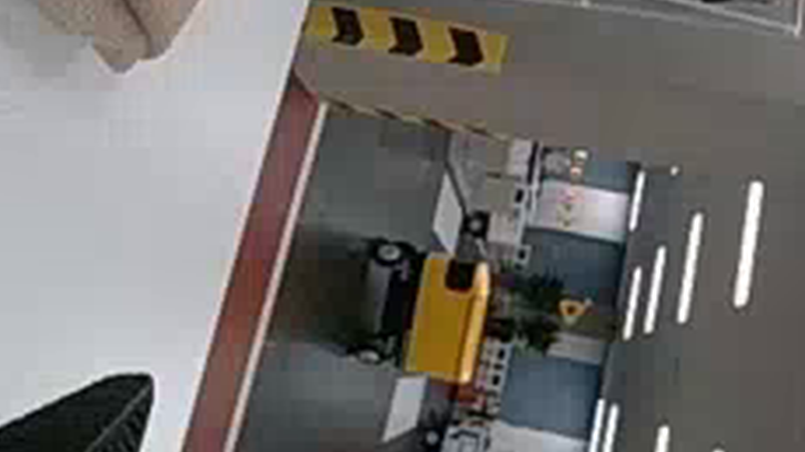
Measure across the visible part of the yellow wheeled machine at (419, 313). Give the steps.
Actual span ≈ 69.8 cm
Endpoints: (407, 369), (434, 253)
Span in pixels = sqrt((434 - 407)^2 + (369 - 253)^2) = 119 px
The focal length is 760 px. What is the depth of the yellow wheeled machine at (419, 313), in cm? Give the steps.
Distance from the camera = focal length * actual span / span in pixels = 760 * 69.8 / 119 = 445.8 cm
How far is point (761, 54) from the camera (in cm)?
218.7
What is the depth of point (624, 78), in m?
2.218
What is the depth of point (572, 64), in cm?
224.4
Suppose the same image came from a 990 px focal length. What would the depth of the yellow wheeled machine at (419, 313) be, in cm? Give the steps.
Distance from the camera = focal length * actual span / span in pixels = 990 * 69.8 / 119 = 580.7 cm
